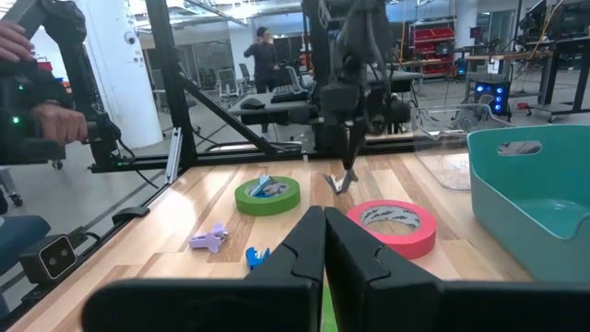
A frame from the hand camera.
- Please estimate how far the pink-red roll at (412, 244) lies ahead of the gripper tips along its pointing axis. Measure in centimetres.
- 20.8 centimetres.
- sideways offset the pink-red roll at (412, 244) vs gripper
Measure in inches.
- Right: 5.1 inches.
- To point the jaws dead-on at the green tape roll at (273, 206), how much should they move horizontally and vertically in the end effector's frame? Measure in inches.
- Left: 1.9 inches, down: 7.2 inches.
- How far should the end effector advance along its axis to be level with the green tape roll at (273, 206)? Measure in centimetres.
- 35.3 centimetres.
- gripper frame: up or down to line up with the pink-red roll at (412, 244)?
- Down.
